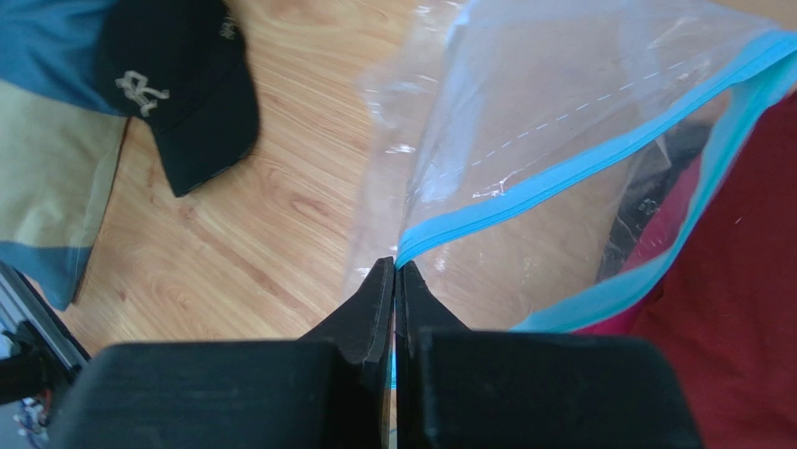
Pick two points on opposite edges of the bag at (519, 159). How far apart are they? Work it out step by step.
Physical span ≈ 25.8 cm
Endpoints: (372, 152), (728, 171)
Apparent span = sqrt((728 - 372)^2 + (171 - 152)^2) = 357 px
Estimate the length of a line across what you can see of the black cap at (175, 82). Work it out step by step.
Physical span ≈ 14.9 cm
Endpoints: (132, 115), (241, 34)
Apparent span = sqrt((241 - 132)^2 + (115 - 34)^2) = 136 px
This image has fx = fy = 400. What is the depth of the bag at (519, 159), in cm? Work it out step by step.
Distance = focal length * physical span / apparent span = 400 * 25.8 / 357 = 28.9 cm
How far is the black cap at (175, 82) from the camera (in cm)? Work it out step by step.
Distance = focal length * physical span / apparent span = 400 * 14.9 / 136 = 43.8 cm
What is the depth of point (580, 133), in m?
0.283
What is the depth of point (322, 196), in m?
0.399
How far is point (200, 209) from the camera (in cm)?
47.8
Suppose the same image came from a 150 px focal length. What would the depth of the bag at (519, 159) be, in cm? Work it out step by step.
Distance = focal length * physical span / apparent span = 150 * 25.8 / 357 = 10.8 cm
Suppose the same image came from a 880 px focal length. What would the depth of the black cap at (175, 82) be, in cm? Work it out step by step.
Distance = focal length * physical span / apparent span = 880 * 14.9 / 136 = 96.4 cm
